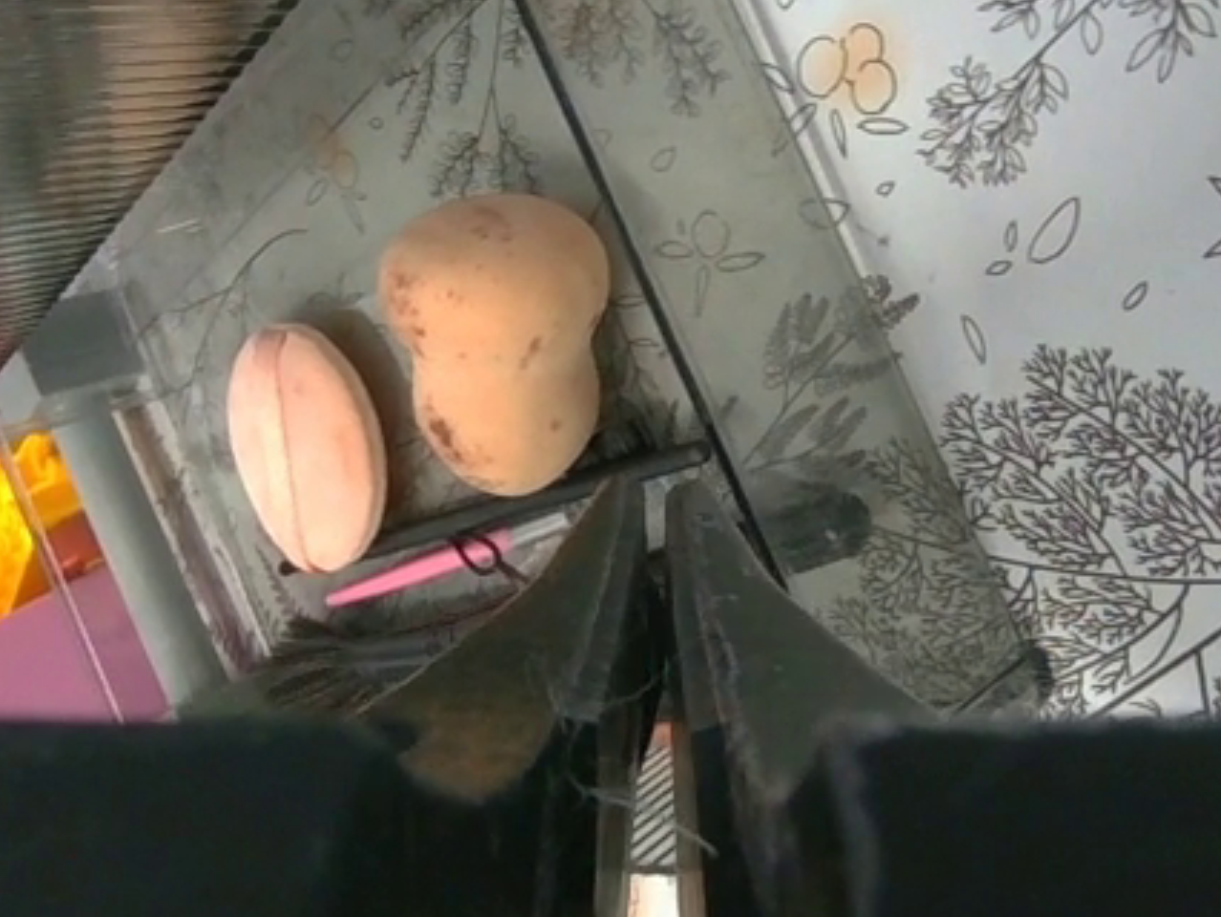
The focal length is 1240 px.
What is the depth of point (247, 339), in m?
0.295
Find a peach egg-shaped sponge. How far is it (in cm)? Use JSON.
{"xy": [308, 448], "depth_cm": 28.1}
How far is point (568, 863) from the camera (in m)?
0.070
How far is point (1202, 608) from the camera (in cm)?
17.2
